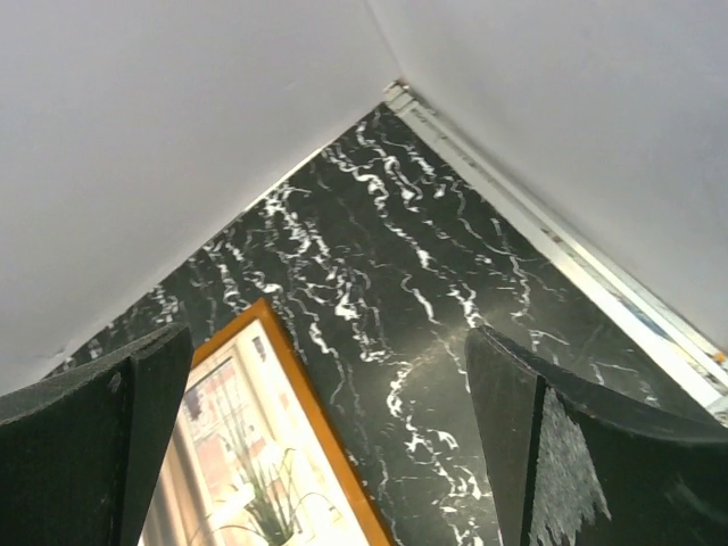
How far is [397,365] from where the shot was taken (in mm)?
600

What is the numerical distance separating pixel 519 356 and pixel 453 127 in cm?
67.0

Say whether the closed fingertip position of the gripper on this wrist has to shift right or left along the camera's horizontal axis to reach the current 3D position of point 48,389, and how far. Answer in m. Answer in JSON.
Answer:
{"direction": "left", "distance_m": 0.049}

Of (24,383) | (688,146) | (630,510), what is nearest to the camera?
(630,510)

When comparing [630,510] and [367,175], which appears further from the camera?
[367,175]

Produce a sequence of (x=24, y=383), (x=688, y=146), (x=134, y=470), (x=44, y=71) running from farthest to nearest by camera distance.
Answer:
(x=24, y=383) > (x=44, y=71) > (x=688, y=146) > (x=134, y=470)

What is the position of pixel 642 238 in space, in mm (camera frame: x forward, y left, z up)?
(457, -255, 32)

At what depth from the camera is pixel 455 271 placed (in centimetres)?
62.5

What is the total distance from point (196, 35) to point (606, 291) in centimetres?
60.4

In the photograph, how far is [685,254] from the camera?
1.354 feet

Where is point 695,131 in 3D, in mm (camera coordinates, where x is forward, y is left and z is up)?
(302, -201, 86)

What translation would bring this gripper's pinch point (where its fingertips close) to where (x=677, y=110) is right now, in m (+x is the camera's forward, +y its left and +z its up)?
(0.153, -0.202, 0.117)

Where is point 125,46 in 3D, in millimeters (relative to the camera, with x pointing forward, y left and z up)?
(624, 307, 292)

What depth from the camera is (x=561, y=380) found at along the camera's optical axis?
0.098m

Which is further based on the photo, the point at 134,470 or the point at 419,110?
the point at 419,110

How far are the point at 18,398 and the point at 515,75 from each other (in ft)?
1.541

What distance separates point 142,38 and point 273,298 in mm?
388

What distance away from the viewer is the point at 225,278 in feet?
2.604

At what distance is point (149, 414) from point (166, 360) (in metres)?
0.016

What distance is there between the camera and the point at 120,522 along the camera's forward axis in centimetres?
10.1

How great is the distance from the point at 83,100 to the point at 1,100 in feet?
0.301

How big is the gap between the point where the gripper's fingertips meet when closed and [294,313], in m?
0.562

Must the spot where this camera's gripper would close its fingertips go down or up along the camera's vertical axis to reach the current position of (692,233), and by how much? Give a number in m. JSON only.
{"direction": "up", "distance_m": 0.049}

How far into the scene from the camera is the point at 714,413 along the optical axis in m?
0.453

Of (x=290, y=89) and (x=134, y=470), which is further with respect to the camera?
(x=290, y=89)

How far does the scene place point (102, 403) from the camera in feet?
0.310

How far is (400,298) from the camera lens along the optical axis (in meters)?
0.641
